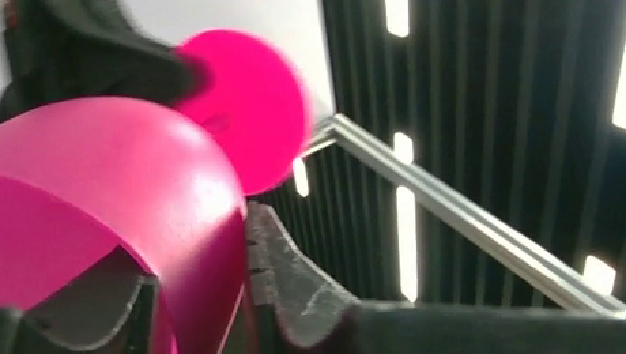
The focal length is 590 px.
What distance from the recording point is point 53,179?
103mm

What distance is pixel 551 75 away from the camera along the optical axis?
2172 millimetres

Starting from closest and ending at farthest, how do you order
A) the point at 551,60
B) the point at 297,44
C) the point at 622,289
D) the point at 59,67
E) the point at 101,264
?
1. the point at 101,264
2. the point at 59,67
3. the point at 297,44
4. the point at 551,60
5. the point at 622,289

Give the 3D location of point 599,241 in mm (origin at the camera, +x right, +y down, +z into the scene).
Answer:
(1029, 230, 2378)

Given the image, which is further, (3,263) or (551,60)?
(551,60)

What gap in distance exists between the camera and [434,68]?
8.706 ft

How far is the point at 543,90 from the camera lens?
2226 millimetres

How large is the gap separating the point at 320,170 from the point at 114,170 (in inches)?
152.82

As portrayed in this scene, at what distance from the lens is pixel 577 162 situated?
2271 mm

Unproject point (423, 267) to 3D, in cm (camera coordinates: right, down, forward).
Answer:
(59.4, 49.8, 347.3)

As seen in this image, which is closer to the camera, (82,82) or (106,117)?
(106,117)

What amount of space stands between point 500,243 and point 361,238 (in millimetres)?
3180

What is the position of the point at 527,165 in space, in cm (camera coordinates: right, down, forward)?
(81.9, -5.2, 247.5)

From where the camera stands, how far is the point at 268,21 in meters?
0.859

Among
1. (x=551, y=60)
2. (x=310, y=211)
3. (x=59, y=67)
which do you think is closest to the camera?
(x=59, y=67)

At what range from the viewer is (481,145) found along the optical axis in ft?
8.649

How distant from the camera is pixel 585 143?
7.226 ft

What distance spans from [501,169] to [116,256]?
2.640 m

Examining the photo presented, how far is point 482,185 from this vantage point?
2766 mm

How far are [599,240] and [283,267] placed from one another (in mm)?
2504

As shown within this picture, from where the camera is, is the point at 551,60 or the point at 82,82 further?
the point at 551,60

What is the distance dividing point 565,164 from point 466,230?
162.0 centimetres

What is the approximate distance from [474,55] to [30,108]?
2.312 m
